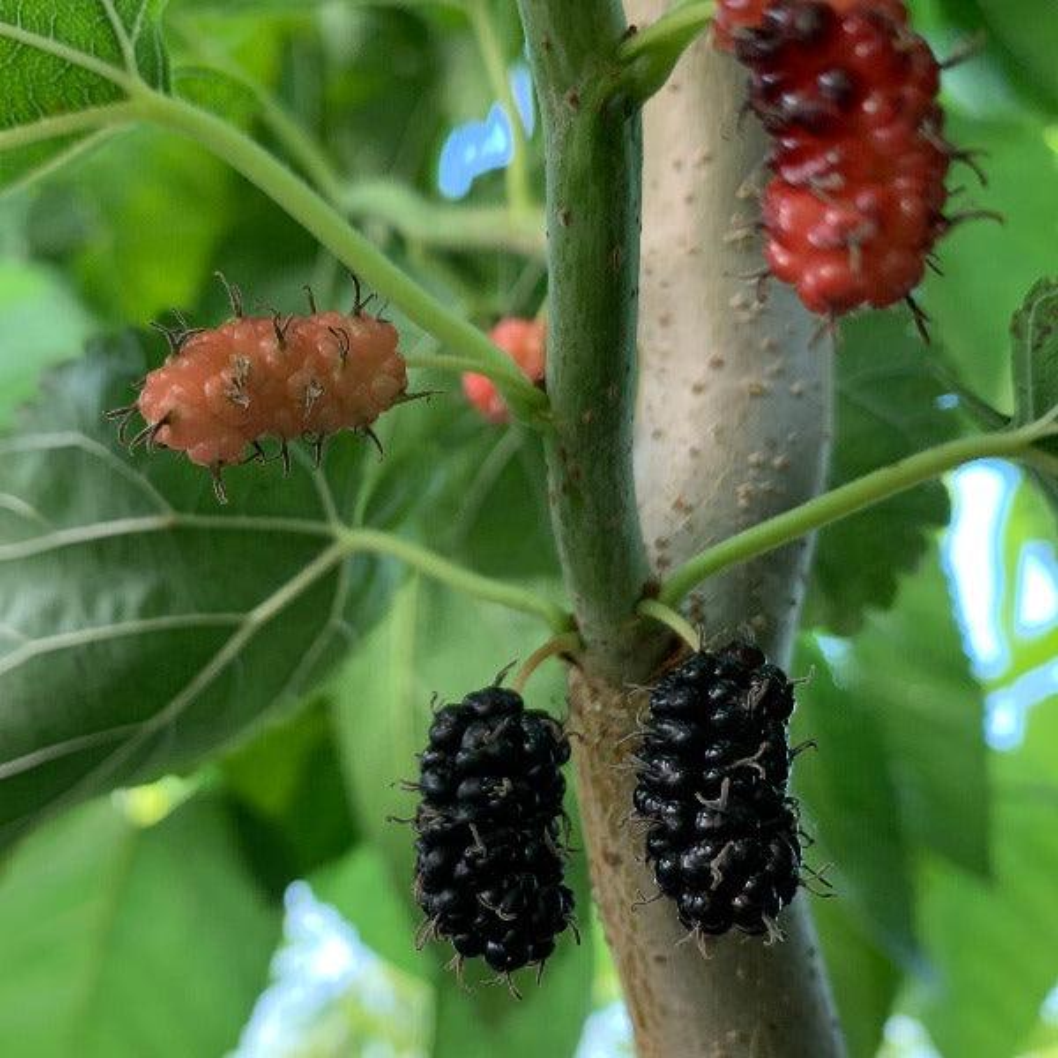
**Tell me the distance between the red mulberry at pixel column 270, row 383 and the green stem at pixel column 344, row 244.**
Around 1.4 cm.

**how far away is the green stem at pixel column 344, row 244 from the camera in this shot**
Approximately 19.5 cm.

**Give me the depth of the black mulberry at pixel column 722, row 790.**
19.3 cm or so.

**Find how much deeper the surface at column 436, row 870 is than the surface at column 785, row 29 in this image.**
Depth difference is 3.5 cm.

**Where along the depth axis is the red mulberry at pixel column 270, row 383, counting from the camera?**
About 19.1 cm.

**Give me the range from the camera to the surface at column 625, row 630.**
That's 21.1 cm.

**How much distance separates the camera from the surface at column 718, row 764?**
It's 19.5 cm away.

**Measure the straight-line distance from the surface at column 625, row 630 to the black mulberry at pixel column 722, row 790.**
I get 2.3 cm.

